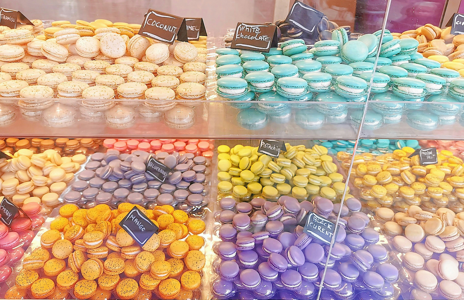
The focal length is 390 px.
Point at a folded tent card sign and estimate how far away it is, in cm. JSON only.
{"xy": [255, 37], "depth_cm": 72.4}
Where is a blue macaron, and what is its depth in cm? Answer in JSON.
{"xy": [260, 81], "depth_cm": 59.8}
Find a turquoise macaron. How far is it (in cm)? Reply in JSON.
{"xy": [231, 87], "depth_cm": 58.7}
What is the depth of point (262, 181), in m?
0.91
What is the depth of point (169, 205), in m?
0.87
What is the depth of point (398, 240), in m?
0.80
